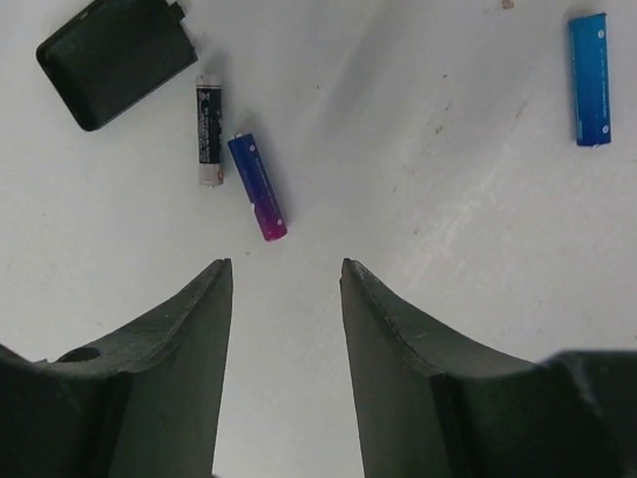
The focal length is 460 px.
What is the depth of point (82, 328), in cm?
22.5
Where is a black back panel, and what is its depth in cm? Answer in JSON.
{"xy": [117, 47], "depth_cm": 17.6}
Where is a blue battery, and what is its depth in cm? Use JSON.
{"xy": [589, 78], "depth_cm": 15.1}
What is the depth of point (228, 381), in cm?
22.2
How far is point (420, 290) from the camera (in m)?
0.192
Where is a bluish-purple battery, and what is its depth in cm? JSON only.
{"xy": [257, 186], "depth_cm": 18.3}
